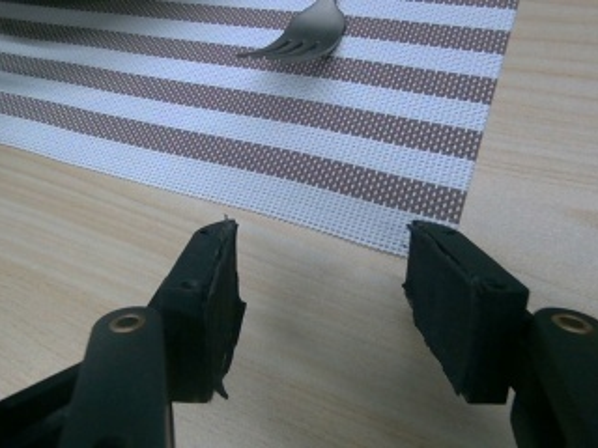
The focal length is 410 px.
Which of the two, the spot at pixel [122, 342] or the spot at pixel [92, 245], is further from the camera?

spot at pixel [92, 245]

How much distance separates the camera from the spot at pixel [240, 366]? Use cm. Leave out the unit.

11.7

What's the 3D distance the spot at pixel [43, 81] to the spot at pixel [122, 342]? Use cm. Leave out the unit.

17.9

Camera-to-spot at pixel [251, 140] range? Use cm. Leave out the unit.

14.9

